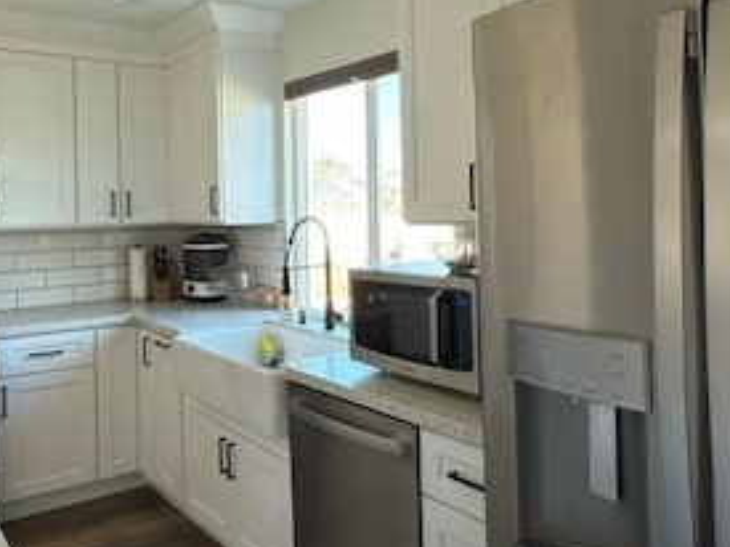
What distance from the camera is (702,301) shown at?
957 millimetres

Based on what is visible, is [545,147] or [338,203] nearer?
[545,147]

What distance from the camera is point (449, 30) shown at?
1960 mm

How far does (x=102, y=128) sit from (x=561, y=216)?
9.89 feet

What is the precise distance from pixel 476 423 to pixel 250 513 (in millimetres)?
1284

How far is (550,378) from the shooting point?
46.6 inches

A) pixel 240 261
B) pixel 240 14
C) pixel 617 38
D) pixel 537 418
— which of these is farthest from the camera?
pixel 240 261

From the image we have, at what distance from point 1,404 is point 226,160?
1.52 metres

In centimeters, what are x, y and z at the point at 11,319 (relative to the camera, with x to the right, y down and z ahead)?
(-173, 21, 329)

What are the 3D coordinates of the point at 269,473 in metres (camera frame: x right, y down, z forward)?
(-0.35, 0.69, 2.48)

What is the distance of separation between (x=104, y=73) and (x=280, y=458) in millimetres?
2299

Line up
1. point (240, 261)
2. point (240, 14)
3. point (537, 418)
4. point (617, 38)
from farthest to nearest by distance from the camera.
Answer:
1. point (240, 261)
2. point (240, 14)
3. point (537, 418)
4. point (617, 38)

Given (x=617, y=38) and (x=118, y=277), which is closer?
(x=617, y=38)

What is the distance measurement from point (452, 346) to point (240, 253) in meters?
2.22

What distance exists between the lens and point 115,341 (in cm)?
341

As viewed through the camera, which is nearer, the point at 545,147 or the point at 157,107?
the point at 545,147

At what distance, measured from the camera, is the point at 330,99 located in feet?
10.8

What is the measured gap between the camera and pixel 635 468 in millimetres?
1143

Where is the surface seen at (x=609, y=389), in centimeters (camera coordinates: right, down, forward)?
(37, 17, 109)

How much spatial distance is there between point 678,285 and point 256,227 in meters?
2.96

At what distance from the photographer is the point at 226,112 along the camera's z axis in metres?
3.32

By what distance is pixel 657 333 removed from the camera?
3.29 ft

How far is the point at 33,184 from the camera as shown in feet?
10.9
